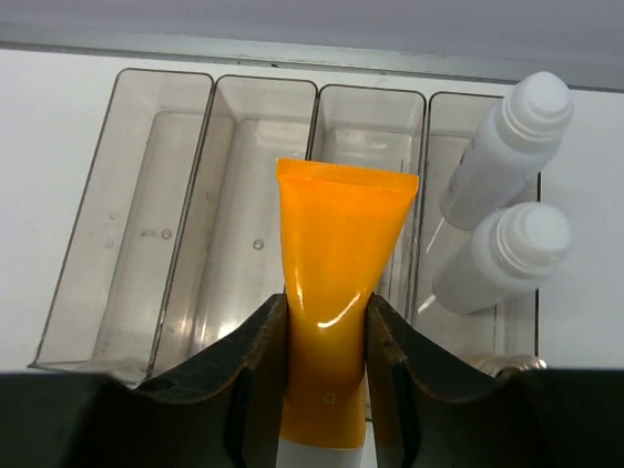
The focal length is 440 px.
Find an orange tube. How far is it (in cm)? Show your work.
Location: (343, 213)
Edges: (312, 445), (348, 166)
Apparent size = √((348 − 312)² + (445 − 166)²) = 281 px
Real size ≈ 8.2 cm
Depth = focal length × real size / apparent size = 440 × 8.2 / 281 = 12.8 cm
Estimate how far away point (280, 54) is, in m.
0.41
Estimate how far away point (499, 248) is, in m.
0.20
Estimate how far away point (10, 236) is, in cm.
37.0
